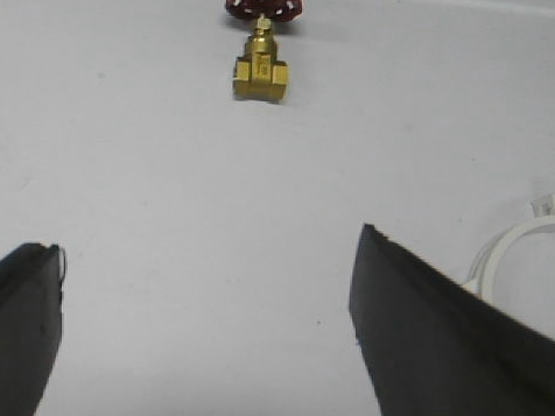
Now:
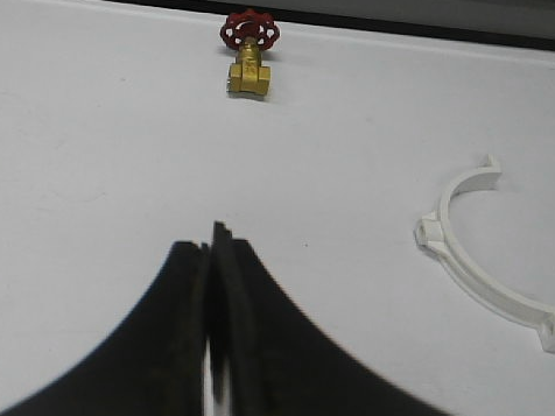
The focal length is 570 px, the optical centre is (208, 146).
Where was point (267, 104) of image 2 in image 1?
[282, 107]
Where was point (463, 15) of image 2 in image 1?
out of view
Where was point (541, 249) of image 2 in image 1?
out of view
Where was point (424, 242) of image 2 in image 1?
hidden
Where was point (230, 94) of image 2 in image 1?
[236, 96]
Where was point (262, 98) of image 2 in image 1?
[277, 101]
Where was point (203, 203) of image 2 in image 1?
[199, 266]
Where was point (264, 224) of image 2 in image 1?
[270, 294]
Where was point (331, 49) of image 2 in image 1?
[368, 11]
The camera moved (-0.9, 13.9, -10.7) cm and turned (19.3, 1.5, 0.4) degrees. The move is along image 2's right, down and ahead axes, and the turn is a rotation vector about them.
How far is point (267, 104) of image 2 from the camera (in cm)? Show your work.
Same point in image 1: (282, 107)
Lens distortion: small
Corrected for the turn = (282, 107) rotated by (-19.3, -1.5, -0.4) degrees = (269, 302)
Parallax in y = 302 - 104 = 198 px
Pixels from centre = 302 - 146 = 156 px
Depth = (focal length × move down - pixels from centre × move ahead) / parallax = (570 × 13.9 - 156 × (-10.7)) / 198 = (7923 - (-1669.2)) / 198 = 9592.2 / 198 = 48.4 cm
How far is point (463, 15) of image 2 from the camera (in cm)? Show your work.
Same point in image 1: out of view, so can't triangulate
Depth ≈ 56.6 cm
